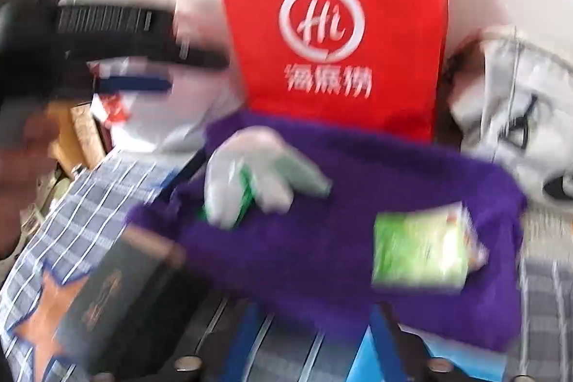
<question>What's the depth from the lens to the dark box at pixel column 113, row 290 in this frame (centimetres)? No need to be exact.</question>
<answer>Depth: 19 centimetres.</answer>
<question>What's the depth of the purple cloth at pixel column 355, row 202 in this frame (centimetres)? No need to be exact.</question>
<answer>Depth: 29 centimetres.</answer>
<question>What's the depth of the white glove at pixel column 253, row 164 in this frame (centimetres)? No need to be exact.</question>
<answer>Depth: 26 centimetres.</answer>
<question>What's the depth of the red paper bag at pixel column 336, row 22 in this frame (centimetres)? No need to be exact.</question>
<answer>Depth: 22 centimetres.</answer>
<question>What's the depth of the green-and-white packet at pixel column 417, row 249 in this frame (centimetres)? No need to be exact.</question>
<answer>Depth: 22 centimetres.</answer>
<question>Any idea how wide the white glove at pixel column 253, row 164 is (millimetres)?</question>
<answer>Looks like 99 millimetres.</answer>
